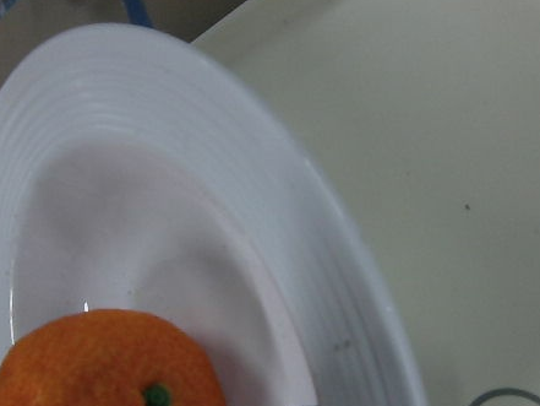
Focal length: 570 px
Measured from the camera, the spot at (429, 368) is eighteen centimetres away.
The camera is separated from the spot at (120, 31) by fourteen centimetres.
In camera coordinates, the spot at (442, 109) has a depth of eighteen centimetres.
